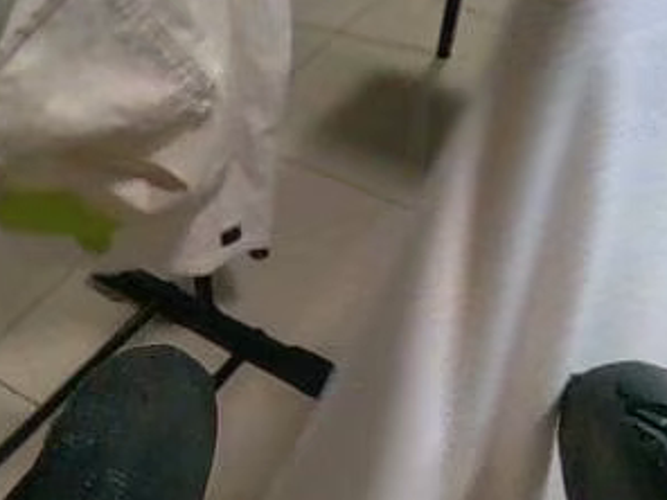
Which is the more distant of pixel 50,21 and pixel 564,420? pixel 50,21
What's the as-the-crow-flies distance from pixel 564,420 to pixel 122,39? around 537mm
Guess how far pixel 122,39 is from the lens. around 590mm
